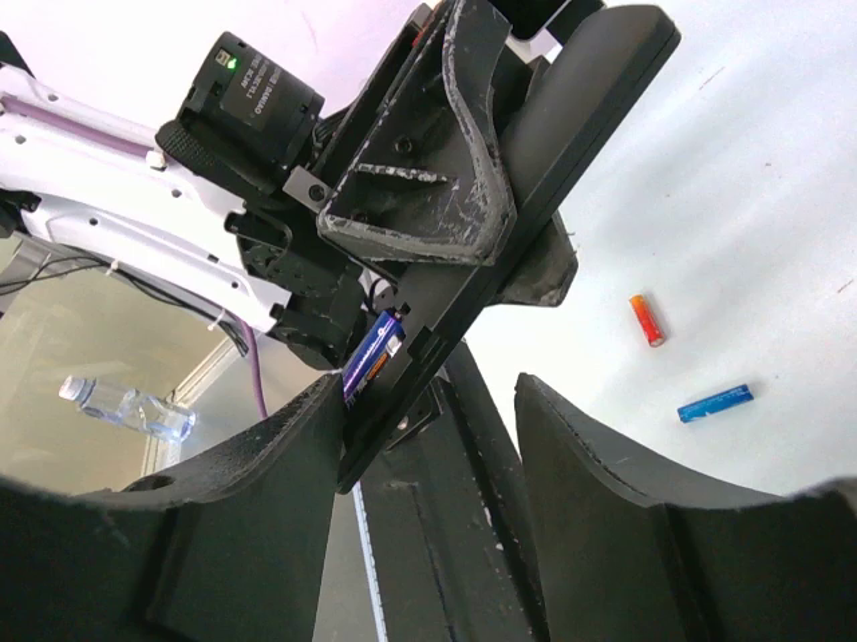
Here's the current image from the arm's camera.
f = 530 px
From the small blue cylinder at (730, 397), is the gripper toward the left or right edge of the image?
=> Left.
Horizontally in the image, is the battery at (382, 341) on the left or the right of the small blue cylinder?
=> Left.
